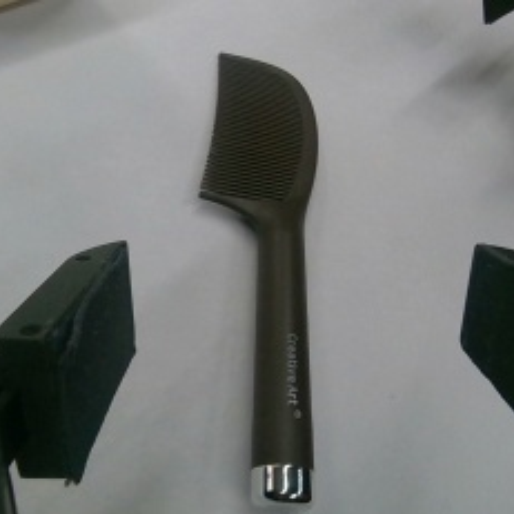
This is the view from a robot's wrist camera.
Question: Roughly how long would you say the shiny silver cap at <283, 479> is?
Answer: That's around 1.6 cm.

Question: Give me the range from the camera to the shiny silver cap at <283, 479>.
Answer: I'd say 13.5 cm.

